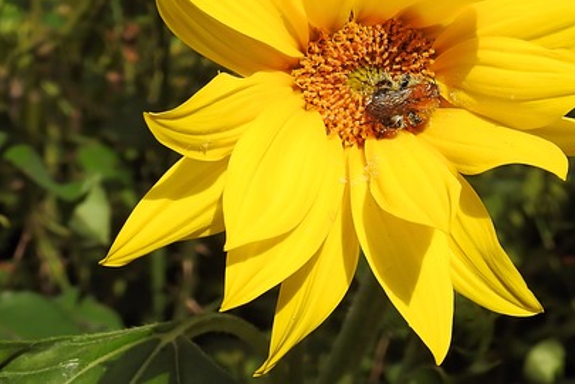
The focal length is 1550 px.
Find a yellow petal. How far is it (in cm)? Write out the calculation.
Position in the image: (405, 262)
Endpoints: (351, 151), (447, 347)
Size in pixels = √((447 − 351)² + (347 − 151)²) = 218 px
Real size ≈ 3.7 cm
Depth = focal length × real size ÷ size in pixels = 1550 × 3.7 ÷ 218 = 26.3 cm
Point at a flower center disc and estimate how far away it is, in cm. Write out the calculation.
Position in the image: (369, 80)
Endpoints: (293, 77), (436, 84)
Size in pixels = √((436 − 293)² + (84 − 77)²) = 143 px
Real size ≈ 2.7 cm
Depth = focal length × real size ÷ size in pixels = 1550 × 2.7 ÷ 143 = 29.3 cm
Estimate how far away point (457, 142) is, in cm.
27.2
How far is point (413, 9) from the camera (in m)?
0.282
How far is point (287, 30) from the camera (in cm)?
27.2
